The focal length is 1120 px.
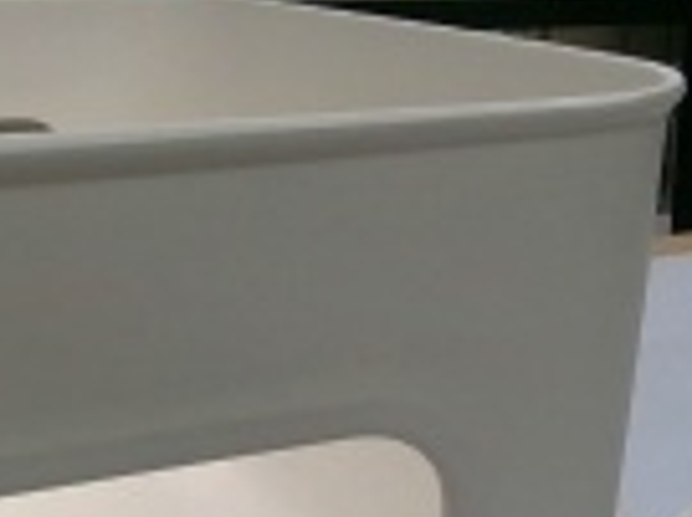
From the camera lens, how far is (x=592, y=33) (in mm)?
1639

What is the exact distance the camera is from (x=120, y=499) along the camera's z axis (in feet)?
1.075

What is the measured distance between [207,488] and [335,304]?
0.734 feet

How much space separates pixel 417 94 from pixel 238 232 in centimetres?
12.0

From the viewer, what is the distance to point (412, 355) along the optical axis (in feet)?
0.425

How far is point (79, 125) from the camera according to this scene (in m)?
0.356

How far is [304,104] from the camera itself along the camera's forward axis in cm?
28.2

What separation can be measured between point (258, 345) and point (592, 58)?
0.265ft

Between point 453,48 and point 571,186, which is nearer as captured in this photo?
point 571,186

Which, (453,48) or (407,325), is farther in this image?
(453,48)

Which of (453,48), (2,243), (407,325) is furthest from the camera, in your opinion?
(453,48)

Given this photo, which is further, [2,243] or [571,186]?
[571,186]

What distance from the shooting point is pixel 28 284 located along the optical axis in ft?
0.354

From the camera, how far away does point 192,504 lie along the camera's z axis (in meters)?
0.324

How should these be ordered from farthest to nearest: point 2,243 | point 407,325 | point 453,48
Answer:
point 453,48
point 407,325
point 2,243

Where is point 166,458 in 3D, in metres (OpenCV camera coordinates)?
(-0.019, 0.022, 0.119)

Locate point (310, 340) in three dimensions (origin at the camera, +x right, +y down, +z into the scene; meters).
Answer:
(-0.004, 0.009, 0.123)

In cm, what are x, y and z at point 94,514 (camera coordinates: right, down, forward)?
(-7.3, 7.5, 31.9)

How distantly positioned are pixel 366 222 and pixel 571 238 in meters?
0.030

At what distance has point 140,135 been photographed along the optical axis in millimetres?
109

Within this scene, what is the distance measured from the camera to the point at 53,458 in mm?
113

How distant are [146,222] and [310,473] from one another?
21.4 cm
